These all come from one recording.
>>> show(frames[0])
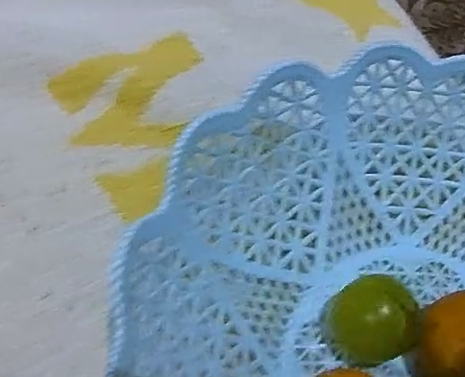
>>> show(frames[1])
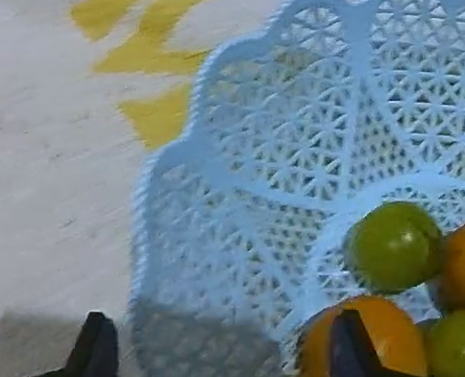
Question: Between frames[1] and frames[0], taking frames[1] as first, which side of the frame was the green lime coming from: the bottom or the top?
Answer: the top

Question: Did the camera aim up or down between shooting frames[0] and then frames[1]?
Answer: down

